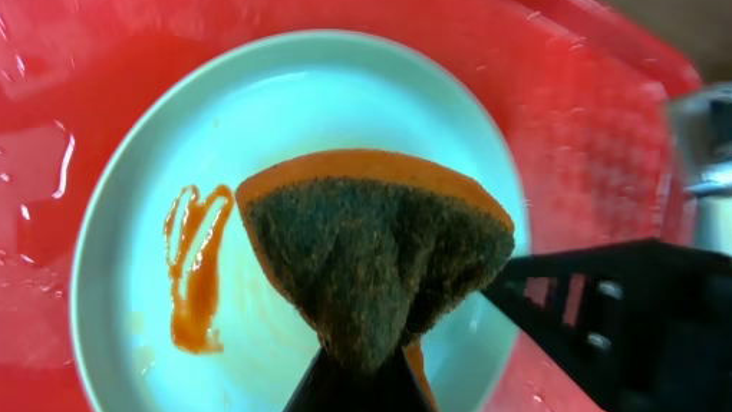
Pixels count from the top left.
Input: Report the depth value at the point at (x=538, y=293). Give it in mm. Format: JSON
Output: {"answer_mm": 205}
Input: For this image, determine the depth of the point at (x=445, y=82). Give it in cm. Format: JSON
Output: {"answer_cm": 20.5}
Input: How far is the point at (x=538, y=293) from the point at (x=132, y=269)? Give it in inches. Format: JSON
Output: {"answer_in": 6.5}
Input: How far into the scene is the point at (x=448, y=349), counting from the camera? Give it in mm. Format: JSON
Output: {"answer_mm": 232}
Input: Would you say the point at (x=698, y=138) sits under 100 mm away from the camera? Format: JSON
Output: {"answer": false}
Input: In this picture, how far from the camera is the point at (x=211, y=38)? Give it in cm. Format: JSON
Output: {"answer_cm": 16.9}
